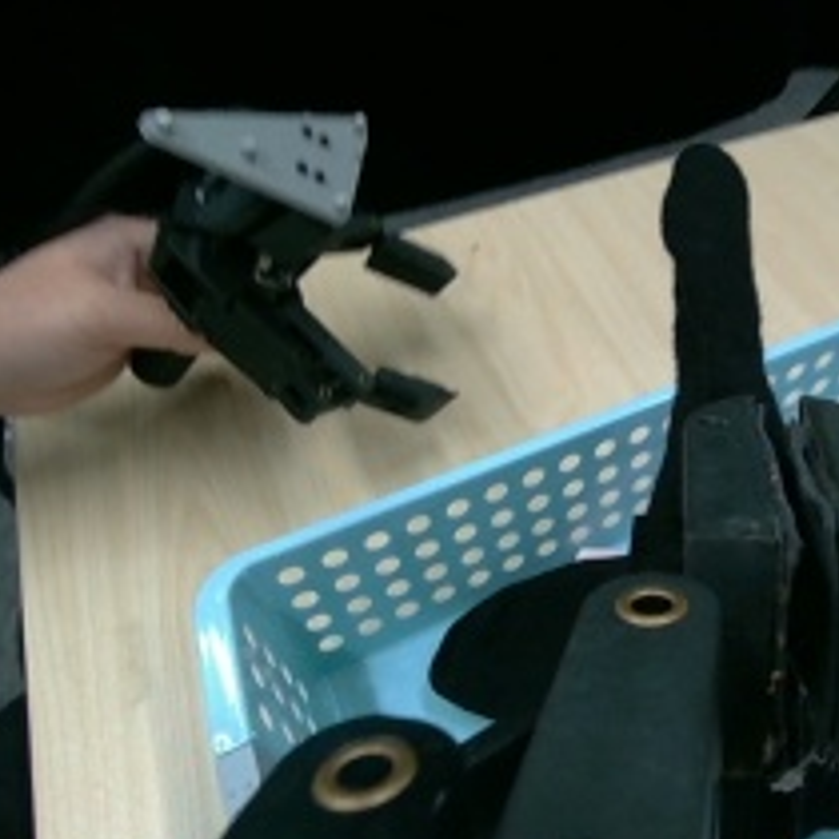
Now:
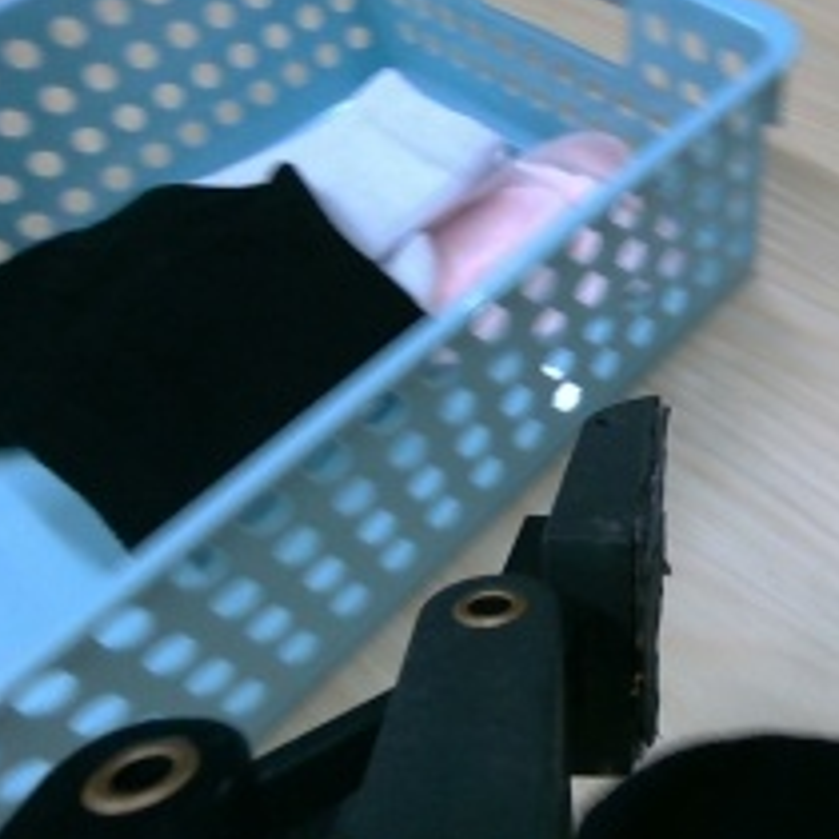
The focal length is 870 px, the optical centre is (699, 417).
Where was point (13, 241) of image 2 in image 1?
[529, 558]
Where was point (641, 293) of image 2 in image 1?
out of view
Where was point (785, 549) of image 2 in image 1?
out of view
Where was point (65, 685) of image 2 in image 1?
out of view
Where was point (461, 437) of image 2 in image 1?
out of view
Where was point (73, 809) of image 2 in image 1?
on the gripper
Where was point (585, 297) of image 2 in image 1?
out of view
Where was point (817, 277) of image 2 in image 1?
out of view
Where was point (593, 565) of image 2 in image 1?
on the gripper
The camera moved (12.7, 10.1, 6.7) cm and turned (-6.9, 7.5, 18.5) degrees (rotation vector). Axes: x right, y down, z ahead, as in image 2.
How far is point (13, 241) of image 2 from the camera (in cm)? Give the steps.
Match in image 1: (529, 558)
Lens distortion: small
Without the rotation = (529, 558) rotated by (6.9, -7.5, -18.5) degrees = (451, 522)
Parallax in x = 451 - 13 = 438 px
Pixels from centre = 451 - 699 = -248 px
Depth = (focal length * move right - pixels from centre * move ahead) / parallax = (870 * 12.7 - (-248) * 6.7) / 438 = (11049 - (-1661.6)) / 438 = 12710.6 / 438 = 29.0 cm
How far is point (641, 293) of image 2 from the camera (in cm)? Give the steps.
Match in image 1: out of view, so can't triangulate
Depth ≈ 23.8 cm
